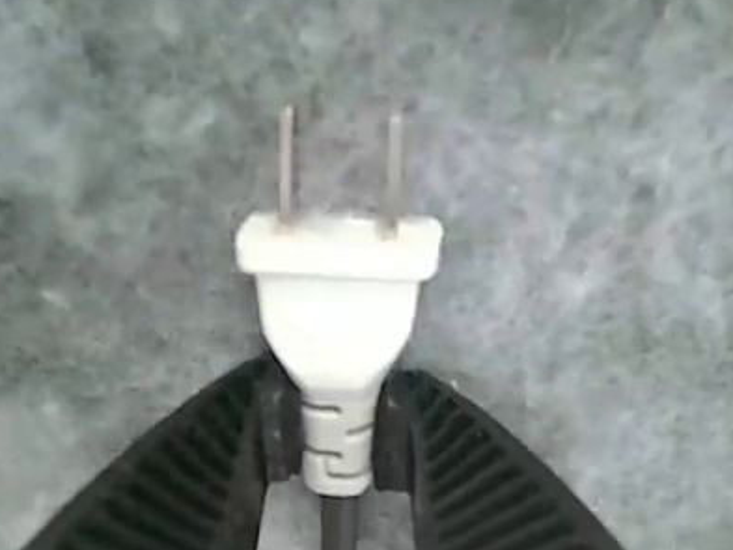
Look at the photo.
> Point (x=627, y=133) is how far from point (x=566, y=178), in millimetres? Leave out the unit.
9
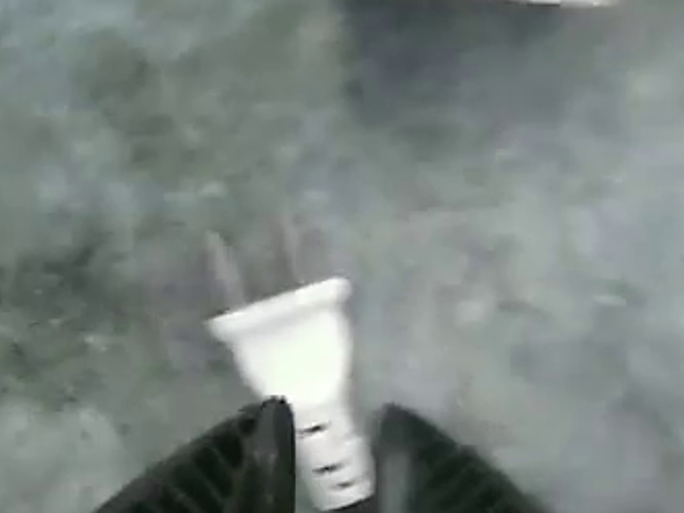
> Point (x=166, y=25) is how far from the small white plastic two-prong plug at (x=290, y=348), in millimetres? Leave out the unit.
64
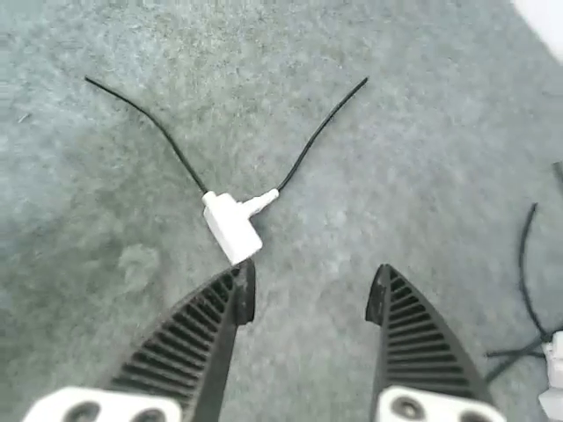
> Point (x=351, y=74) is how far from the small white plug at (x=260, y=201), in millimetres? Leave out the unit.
149
